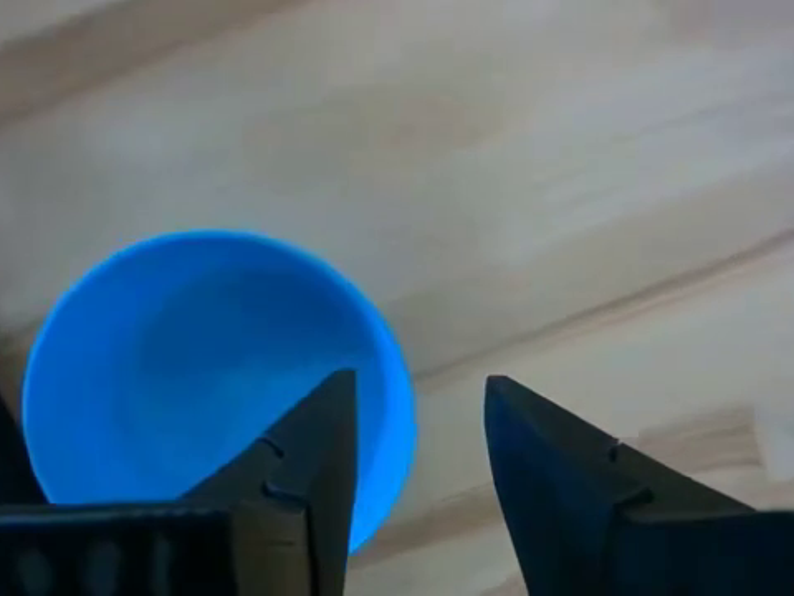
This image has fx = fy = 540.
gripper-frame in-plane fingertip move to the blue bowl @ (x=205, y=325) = 3.0 in left, 0.9 in down
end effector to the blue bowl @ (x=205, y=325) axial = 3.6 in
